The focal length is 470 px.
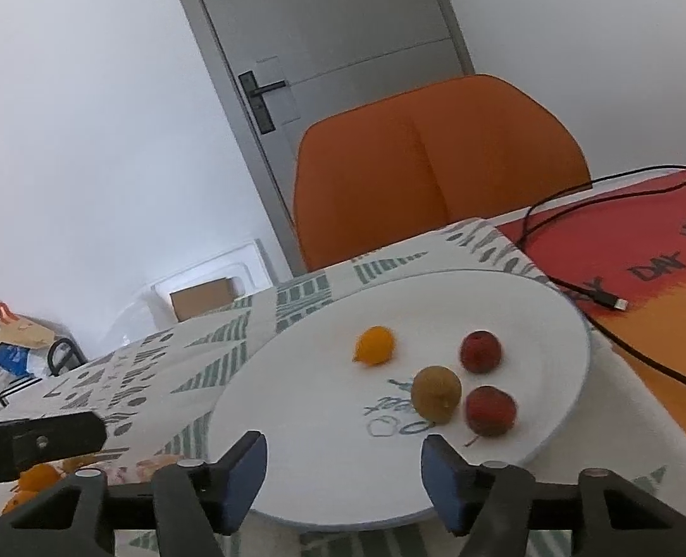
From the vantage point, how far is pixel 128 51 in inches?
57.74

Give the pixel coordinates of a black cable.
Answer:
(664, 368)

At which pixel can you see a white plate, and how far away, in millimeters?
(303, 412), 274 millimeters

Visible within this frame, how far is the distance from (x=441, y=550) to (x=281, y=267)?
1636 mm

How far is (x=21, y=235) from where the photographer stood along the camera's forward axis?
5.374 feet

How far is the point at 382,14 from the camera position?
1496 mm

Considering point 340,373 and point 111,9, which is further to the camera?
point 111,9

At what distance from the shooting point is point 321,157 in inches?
28.86

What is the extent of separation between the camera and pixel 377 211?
0.730 metres

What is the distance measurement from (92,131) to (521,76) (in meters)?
1.493

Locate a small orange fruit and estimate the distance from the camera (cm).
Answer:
[374,346], 29.4 cm

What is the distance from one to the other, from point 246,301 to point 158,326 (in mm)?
1235

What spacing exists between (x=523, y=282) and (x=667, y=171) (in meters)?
0.403

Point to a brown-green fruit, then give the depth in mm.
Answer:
[436, 394], 227 mm

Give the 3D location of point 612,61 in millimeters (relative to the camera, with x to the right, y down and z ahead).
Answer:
(557, -471, 798)

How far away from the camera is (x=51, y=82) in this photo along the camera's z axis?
146.4cm

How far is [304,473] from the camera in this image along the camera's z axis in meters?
0.225

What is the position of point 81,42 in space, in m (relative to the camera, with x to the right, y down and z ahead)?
(-0.973, -0.923, 1.430)

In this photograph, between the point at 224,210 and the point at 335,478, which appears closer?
the point at 335,478

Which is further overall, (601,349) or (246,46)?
(246,46)

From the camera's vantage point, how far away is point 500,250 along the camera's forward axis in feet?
1.236
